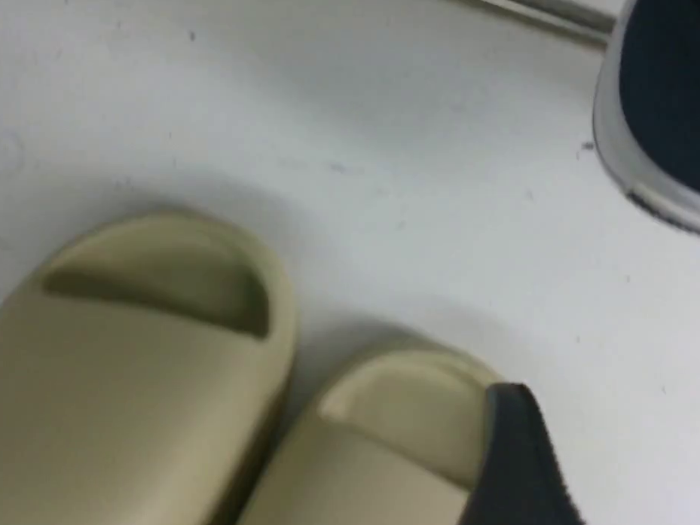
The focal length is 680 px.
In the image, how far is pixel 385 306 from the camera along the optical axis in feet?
0.825

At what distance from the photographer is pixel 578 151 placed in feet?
0.828

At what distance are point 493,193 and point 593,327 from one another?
0.198 feet

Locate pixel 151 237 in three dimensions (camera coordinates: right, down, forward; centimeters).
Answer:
(-6.8, -0.9, 23.7)

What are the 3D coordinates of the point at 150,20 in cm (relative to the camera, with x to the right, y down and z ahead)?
(-7.9, -9.5, 27.4)

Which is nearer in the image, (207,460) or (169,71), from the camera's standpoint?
(207,460)

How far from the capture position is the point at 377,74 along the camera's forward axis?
0.862 ft

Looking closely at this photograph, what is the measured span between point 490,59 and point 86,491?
0.201m

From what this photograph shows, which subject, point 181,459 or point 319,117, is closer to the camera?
point 181,459

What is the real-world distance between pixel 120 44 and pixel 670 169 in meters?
0.214

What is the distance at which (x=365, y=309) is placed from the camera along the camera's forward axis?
252mm

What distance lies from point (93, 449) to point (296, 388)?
77 millimetres

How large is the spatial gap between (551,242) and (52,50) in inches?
8.19

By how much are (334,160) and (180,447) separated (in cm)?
11.9

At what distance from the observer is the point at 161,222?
240 mm

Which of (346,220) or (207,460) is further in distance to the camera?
(346,220)

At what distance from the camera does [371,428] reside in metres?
0.222

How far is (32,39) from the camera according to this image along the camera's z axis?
0.277 meters

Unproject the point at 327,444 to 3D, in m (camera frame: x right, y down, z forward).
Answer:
(-0.007, 0.056, 0.209)

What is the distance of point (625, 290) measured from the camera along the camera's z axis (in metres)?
0.246

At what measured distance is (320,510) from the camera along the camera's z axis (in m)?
0.197
